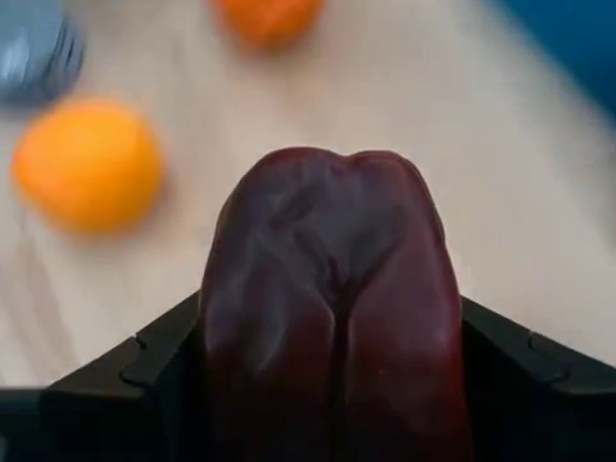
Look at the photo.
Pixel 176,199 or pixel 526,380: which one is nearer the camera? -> Of pixel 526,380 and pixel 176,199, the one nearer the lens is pixel 526,380.
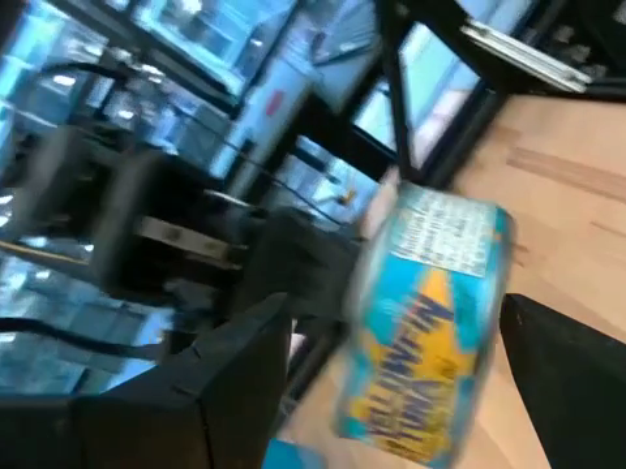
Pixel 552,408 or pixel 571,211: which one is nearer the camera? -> Of pixel 571,211 and pixel 552,408, the one nearer the lens is pixel 552,408.
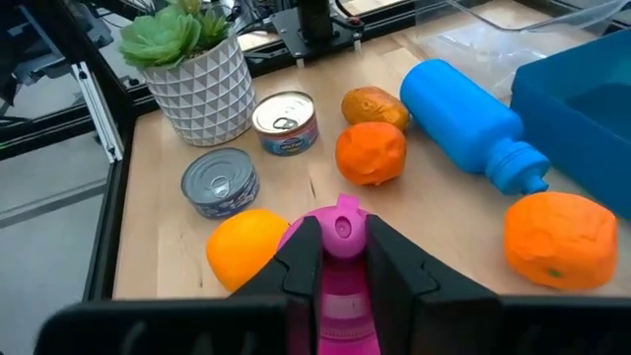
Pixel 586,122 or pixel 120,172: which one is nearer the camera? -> Of pixel 120,172 and pixel 586,122, the one nearer the lens is pixel 586,122.
